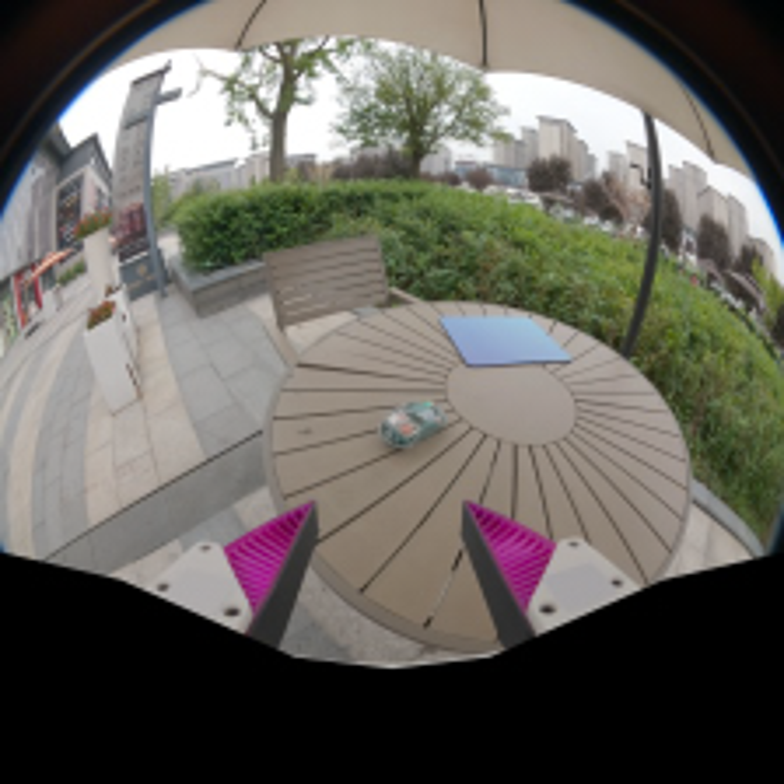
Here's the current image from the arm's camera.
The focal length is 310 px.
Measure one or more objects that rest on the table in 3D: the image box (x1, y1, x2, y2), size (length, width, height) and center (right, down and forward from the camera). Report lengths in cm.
- green toy car: [378, 402, 448, 448], [8.4, 5.2, 2.8], [2.7, 4.6, 42.0] cm

